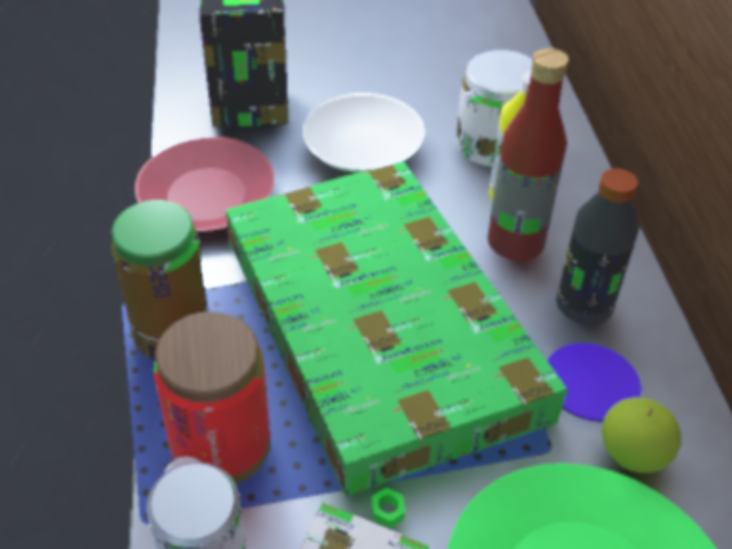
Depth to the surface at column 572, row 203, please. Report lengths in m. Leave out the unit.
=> 1.064
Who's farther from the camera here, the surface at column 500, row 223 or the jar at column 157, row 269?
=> surface at column 500, row 223
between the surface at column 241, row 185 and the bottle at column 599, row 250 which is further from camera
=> surface at column 241, row 185
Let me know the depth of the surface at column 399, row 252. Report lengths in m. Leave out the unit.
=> 0.934
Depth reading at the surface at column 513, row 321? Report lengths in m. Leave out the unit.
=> 0.879
